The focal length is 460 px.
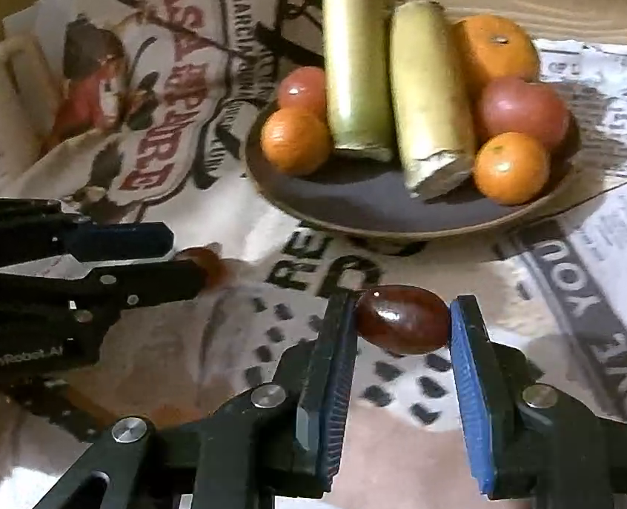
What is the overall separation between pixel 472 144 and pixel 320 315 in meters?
0.10

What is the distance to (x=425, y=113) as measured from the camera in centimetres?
20.3

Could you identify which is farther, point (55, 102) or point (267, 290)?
point (55, 102)

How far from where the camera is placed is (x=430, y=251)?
0.21m

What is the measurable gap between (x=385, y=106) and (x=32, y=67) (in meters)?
0.34

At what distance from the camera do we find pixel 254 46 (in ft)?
1.06

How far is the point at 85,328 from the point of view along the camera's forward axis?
141mm

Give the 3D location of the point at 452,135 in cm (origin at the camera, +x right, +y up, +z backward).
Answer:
(6.2, 5.3, -19.5)

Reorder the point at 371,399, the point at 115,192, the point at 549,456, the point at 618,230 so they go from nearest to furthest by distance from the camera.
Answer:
1. the point at 549,456
2. the point at 371,399
3. the point at 618,230
4. the point at 115,192

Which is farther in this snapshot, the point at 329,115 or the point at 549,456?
the point at 329,115

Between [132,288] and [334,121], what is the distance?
13.1 cm

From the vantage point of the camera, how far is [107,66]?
35.2cm

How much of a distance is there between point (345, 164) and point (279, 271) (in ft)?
0.23

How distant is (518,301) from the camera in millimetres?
177

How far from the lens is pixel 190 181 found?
11.39 inches

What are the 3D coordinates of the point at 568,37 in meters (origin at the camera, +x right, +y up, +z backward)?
(0.197, 0.170, -0.290)

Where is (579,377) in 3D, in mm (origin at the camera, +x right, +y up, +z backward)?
(99, -50, -150)

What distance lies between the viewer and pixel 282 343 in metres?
0.20

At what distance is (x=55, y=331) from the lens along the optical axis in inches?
5.30

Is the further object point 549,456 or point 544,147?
point 544,147

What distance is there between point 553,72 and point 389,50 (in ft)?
0.55

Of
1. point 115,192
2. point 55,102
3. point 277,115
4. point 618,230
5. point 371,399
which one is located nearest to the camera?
point 371,399

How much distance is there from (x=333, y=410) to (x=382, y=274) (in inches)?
5.19
